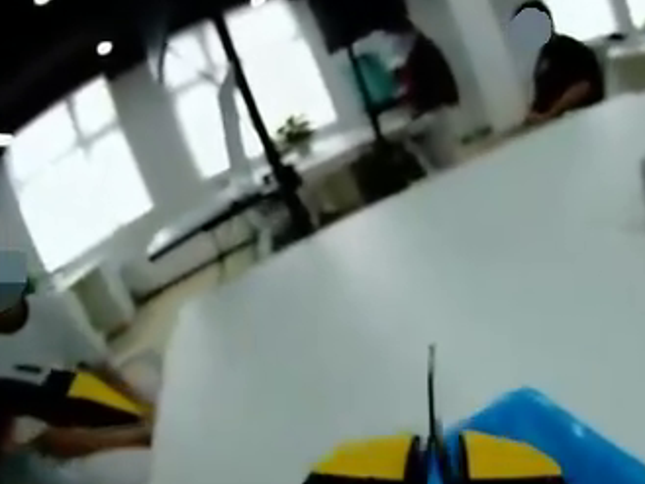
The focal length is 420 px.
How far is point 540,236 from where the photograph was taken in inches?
15.01

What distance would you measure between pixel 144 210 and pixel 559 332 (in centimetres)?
446.1

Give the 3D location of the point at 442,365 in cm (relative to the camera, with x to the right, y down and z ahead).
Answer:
(8.2, 9.0, 28.0)

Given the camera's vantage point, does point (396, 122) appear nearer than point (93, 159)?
Yes

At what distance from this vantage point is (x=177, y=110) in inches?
158.55

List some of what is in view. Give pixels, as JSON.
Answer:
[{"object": "thin tweezers", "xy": [432, 404]}]

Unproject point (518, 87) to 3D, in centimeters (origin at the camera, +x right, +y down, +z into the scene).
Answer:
(170.5, -141.6, 324.0)

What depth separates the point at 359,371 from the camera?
320 millimetres

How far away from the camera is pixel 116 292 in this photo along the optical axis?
3948 mm

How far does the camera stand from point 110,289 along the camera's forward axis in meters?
3.831

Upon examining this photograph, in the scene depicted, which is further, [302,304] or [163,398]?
[302,304]

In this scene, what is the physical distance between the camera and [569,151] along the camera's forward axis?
585 millimetres

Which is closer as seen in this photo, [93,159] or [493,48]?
[493,48]

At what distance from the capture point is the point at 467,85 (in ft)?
13.517

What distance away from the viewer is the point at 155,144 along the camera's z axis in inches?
159.69

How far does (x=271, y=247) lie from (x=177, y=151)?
2387 millimetres

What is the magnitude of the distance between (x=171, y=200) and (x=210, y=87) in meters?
1.226

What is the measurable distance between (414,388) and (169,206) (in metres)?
4.313
